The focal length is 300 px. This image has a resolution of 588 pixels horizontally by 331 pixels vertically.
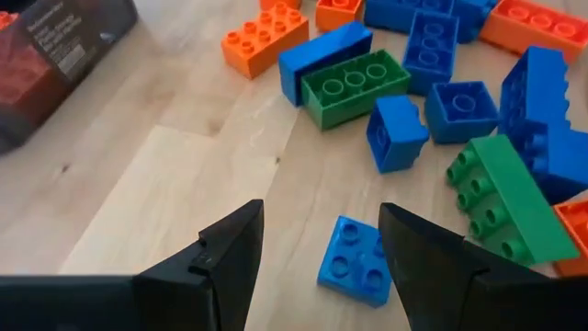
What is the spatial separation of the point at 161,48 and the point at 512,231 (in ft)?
0.909

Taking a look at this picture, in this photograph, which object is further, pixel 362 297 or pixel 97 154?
pixel 97 154

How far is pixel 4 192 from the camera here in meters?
0.186

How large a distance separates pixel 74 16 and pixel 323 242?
236 mm

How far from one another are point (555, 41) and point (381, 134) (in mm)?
153

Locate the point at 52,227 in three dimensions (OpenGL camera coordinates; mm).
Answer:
(-142, -35, -172)

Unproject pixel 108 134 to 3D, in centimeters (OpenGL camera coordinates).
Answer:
(-13.1, 2.4, -20.6)

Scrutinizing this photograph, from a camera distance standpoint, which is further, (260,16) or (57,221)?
(260,16)

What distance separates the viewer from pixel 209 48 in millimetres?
249

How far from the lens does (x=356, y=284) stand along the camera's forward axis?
141mm

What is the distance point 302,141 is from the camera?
196 millimetres

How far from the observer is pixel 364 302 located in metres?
0.144

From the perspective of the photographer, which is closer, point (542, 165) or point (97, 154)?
point (542, 165)

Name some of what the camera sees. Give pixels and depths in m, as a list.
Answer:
- small blue square block (352,261): 0.146 m

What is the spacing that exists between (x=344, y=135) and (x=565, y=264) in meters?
0.132

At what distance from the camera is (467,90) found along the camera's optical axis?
18.5cm

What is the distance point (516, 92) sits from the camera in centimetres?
18.2

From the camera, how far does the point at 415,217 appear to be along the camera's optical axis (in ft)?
0.300
